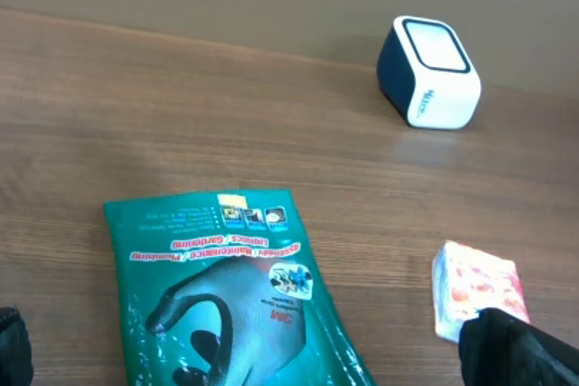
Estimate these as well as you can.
what is distance of the white barcode scanner to the camera
50.6 centimeters

Edge to edge, how wide is the white barcode scanner?
11.9 centimeters

